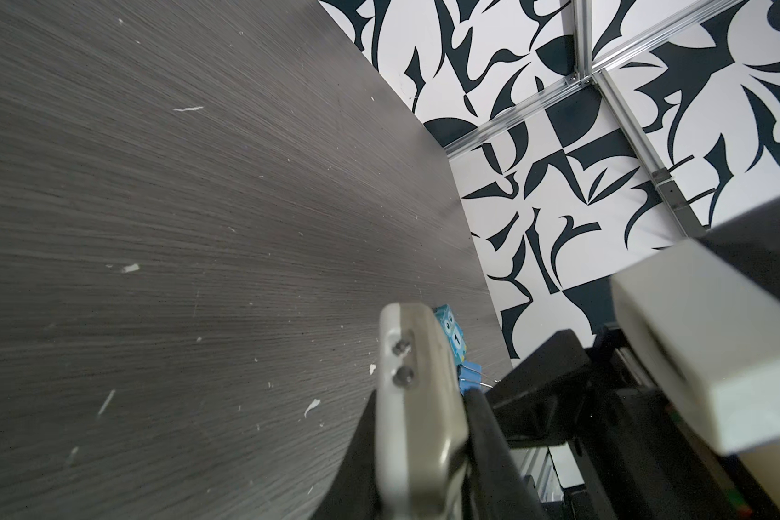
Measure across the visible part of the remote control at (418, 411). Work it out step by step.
Actual size ~ 2.0 cm
Edge pixels: (375, 411), (464, 411)
Size in pixels = 464 - 375 = 89 px
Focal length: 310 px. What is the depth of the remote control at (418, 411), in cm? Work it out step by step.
Depth = focal length * actual size / size in pixels = 310 * 2.0 / 89 = 7.0 cm
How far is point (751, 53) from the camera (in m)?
0.684
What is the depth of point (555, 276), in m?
0.763
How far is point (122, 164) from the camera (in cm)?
16.9
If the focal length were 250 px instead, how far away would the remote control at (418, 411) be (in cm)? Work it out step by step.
Depth = focal length * actual size / size in pixels = 250 * 2.0 / 89 = 5.6 cm
